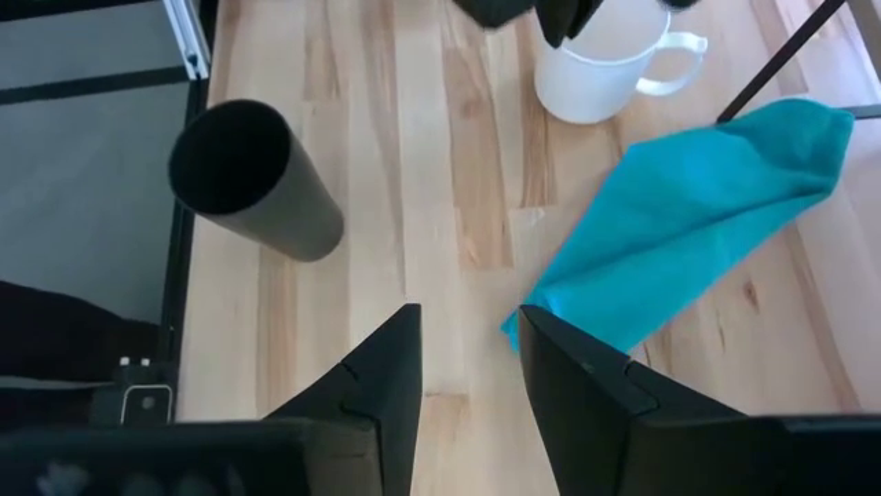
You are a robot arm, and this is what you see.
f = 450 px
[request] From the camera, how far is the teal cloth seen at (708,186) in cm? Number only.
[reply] 34.1
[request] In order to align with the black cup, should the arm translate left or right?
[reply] left
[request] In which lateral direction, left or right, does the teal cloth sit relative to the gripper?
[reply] right
